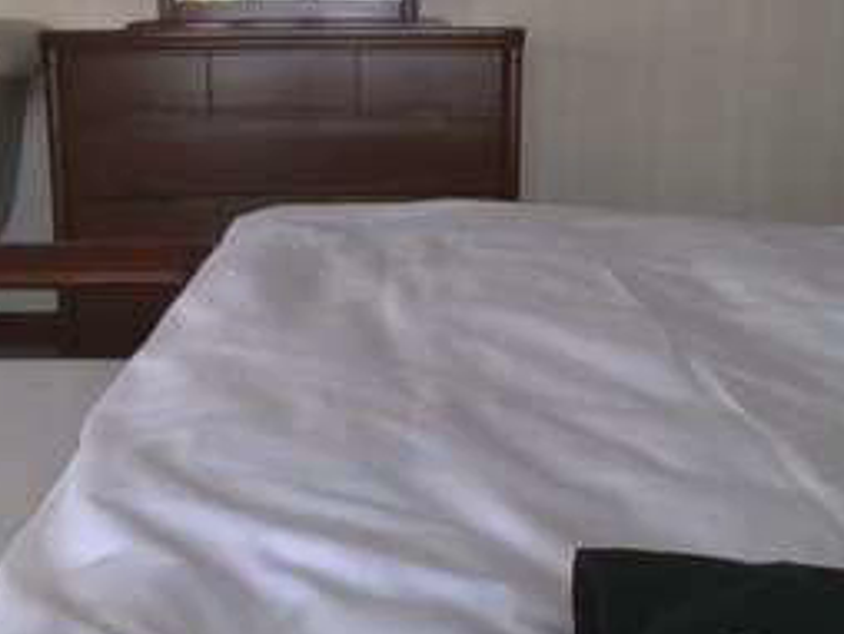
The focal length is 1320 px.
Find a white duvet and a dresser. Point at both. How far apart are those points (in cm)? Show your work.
White duvet: pixel (320, 512), depth ≈ 65.9 cm
Dresser: pixel (187, 124), depth ≈ 319.7 cm
Difference across the image ≈ 78.1 cm
Depth difference = 319.7 - 65.9 = 253.8 cm
Distance = √(difference across the image² + depth difference²) = √(78.1² + 253.8²) = 265.5 cm
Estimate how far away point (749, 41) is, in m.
3.620
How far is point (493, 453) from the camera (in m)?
0.748
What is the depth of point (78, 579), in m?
0.574
